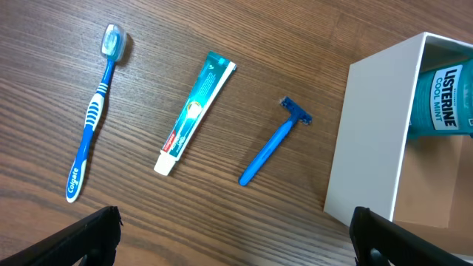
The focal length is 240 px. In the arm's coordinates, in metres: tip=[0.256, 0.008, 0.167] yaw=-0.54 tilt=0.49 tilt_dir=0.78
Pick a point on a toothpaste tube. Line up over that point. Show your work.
Toothpaste tube: pixel (219, 67)
Spot straight below the gripper: (214, 166)
Error right in the image ≈ 0.003 m
Error up in the image ≈ 0.110 m
Image right, in the arm's axes = (cos(yaw), sin(yaw)) = (cos(-0.54), sin(-0.54)) = (0.858, -0.514)
Image up, in the arm's axes = (-sin(yaw), cos(yaw)) = (0.514, 0.858)
Move = error right · image right + error up · image up = 0.003 · (0.858, -0.514) + 0.110 · (0.514, 0.858) = (0.059, 0.093) m
Target = tip + move = (0.256, 0.008) + (0.059, 0.093) = (0.315, 0.101) m
Distance to move = √(0.059² + 0.093²) = 0.110 m
Lined up to begin with (within 0.02 m)? 0.110 ≥ 0.02, so no
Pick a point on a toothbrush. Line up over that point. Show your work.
Toothbrush: pixel (114, 41)
Spot straight below the gripper: (214, 166)
Error right in the image ≈ -0.102 m
Error up in the image ≈ 0.127 m
Image right, in the arm's axes = (cos(yaw), sin(yaw)) = (cos(-0.54), sin(-0.54)) = (0.858, -0.514)
Image up, in the arm's axes = (-sin(yaw), cos(yaw)) = (0.514, 0.858)
Move = error right · image right + error up · image up = -0.102 · (0.858, -0.514) + 0.127 · (0.514, 0.858) = (-0.022, 0.161) m
Target = tip + move = (0.256, 0.008) + (-0.022, 0.161) = (0.234, 0.169) m
Distance to move = √((-0.022)² + 0.161²) = 0.162 m
Lined up to begin with (within 0.02 m)? 0.162 ≥ 0.02, so no
